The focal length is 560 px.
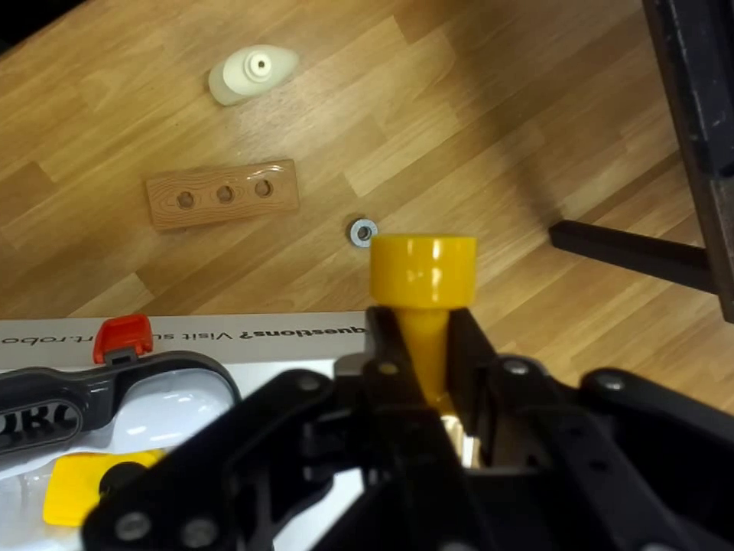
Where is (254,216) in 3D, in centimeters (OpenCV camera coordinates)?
(-9.4, -4.9, 46.4)

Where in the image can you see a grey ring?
(361,233)

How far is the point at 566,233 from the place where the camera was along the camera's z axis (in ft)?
1.730

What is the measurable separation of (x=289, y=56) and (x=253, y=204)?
12.5 cm

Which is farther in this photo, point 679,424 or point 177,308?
point 177,308

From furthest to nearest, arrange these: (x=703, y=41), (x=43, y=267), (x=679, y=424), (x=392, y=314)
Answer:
1. (x=43, y=267)
2. (x=703, y=41)
3. (x=392, y=314)
4. (x=679, y=424)

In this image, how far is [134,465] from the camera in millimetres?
318

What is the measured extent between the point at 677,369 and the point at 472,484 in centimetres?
63.5

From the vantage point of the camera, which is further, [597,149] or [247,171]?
[597,149]

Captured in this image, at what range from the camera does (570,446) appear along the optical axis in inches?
3.79

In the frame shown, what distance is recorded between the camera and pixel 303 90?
17.77 inches

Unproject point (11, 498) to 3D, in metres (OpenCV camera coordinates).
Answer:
(-0.203, 0.128, 0.305)

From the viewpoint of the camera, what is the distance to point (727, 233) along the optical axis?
34.0 centimetres

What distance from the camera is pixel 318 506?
419 mm

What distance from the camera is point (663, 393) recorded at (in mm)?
123

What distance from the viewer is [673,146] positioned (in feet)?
1.861

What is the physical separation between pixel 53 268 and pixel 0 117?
0.117 m

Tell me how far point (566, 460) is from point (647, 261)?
38.7 centimetres
